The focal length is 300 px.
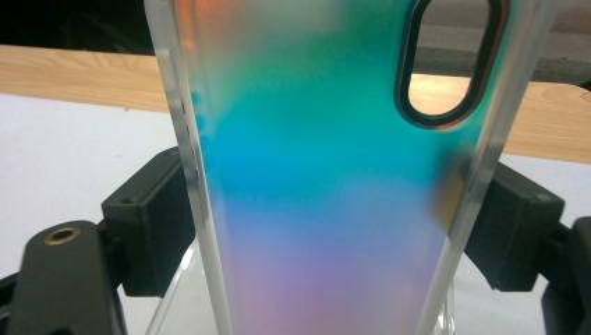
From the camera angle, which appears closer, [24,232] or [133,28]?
[24,232]

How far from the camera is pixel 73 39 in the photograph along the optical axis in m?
1.282

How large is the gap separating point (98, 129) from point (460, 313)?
31.3cm

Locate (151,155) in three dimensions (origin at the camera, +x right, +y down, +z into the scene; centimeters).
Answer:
(-11.8, -0.9, 24.9)

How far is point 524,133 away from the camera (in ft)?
0.784

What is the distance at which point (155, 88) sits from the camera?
331 mm

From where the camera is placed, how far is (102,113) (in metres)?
0.286

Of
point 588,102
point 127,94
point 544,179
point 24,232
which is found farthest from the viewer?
point 127,94

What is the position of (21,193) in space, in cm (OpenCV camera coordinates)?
(-22.2, 2.1, 24.5)

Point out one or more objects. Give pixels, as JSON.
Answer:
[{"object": "iridescent phone case", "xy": [328, 182]}]

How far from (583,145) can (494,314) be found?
162 millimetres

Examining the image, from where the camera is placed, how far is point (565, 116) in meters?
0.243

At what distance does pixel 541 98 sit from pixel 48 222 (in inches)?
16.03

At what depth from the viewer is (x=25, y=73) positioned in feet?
1.250

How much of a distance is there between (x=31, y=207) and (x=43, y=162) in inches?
1.78

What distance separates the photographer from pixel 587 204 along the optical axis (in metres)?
0.183

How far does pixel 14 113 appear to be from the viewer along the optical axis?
30.3cm

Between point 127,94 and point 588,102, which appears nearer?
point 588,102
